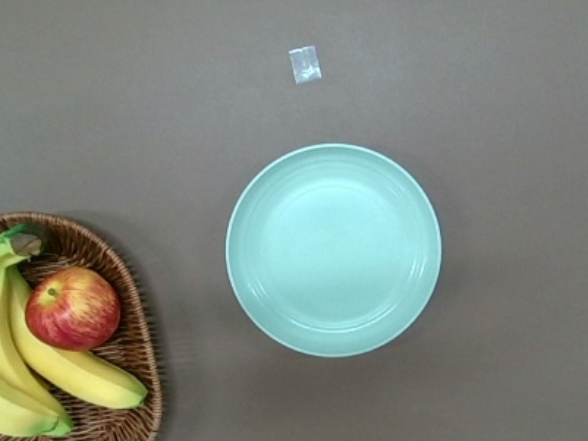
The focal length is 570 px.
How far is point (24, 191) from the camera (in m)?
0.534
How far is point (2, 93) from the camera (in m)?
0.519
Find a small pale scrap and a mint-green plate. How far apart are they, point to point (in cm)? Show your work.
Small pale scrap: at (305, 63), depth ≈ 51.3 cm
Mint-green plate: at (335, 235), depth ≈ 53.5 cm
Offset across the image ≈ 15.6 cm
Depth offset = 53.5 - 51.3 = 2.2 cm
Straight-line distance = sqrt(offset across the image^2 + depth offset^2) = sqrt(15.6^2 + 2.2^2) = 15.8 cm
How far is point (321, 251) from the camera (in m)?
0.538
